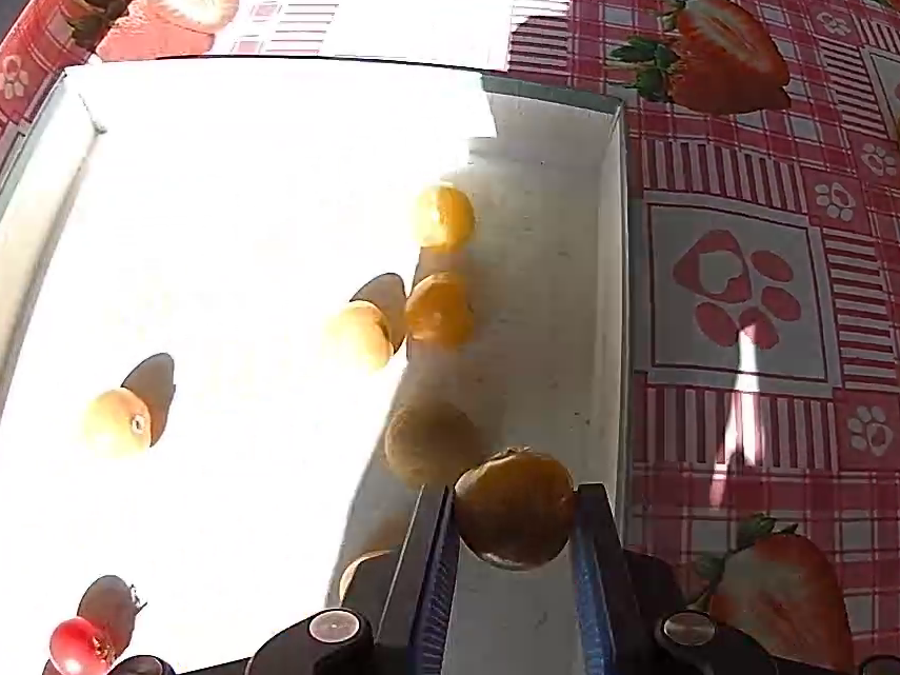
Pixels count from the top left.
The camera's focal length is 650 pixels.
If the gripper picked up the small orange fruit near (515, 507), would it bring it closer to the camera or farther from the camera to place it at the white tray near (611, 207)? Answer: Farther.
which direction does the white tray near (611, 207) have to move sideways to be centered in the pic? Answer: Left.
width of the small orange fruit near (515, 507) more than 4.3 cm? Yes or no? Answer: No.
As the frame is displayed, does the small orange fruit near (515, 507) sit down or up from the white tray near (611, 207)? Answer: Down.
